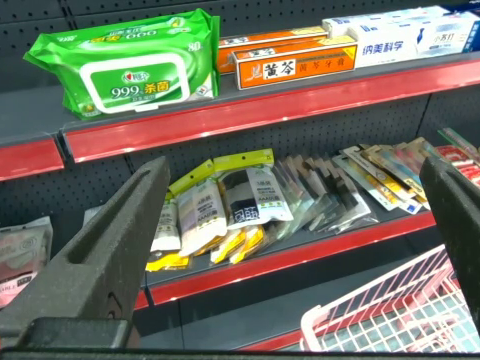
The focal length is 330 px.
- For the green wipes pack to come late in a sideways sweep across the picture, which side should the sweep start on, left or right?
= right
- Suppose the green wipes pack gets bumped rightward in the photo. Does that move it toward the centre?
= yes
